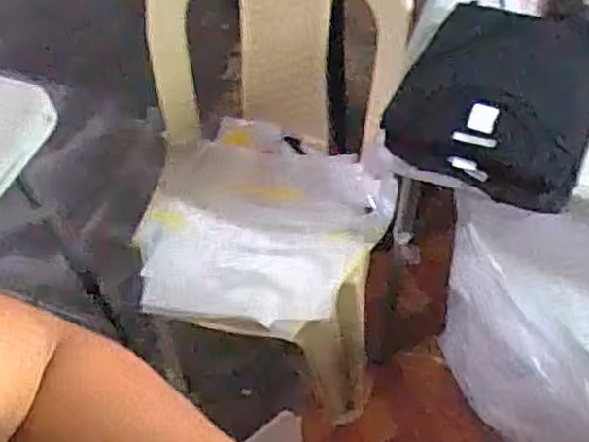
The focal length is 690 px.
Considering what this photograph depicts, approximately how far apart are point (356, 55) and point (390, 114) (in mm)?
504

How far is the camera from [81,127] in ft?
6.521

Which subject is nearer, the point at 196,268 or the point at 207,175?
the point at 196,268

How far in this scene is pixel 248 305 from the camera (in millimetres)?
1100

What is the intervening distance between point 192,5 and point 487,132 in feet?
2.427

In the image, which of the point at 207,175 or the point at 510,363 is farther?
the point at 207,175

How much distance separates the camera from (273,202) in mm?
1272

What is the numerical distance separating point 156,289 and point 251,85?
55.2 centimetres

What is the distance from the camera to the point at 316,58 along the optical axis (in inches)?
54.09

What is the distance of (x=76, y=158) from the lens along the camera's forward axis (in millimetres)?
1934

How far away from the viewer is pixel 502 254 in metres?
1.089

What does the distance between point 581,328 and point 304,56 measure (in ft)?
2.390

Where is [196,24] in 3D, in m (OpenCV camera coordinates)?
(-0.194, -0.391, 1.364)

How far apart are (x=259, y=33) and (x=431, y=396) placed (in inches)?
31.62

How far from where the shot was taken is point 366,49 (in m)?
1.314

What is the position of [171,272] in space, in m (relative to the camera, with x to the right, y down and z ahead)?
(-0.204, 0.085, 1.155)

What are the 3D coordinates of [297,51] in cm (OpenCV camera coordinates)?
(0.7, -33.8, 136.2)

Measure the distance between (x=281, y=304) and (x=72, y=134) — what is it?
111.1cm

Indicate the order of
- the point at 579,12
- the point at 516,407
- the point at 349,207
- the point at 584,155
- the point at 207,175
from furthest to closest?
the point at 207,175 → the point at 349,207 → the point at 516,407 → the point at 579,12 → the point at 584,155

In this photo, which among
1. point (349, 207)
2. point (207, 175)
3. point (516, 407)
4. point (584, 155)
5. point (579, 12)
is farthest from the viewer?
point (207, 175)

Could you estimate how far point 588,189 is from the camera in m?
0.789

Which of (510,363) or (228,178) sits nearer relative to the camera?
(510,363)

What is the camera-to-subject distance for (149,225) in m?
1.206
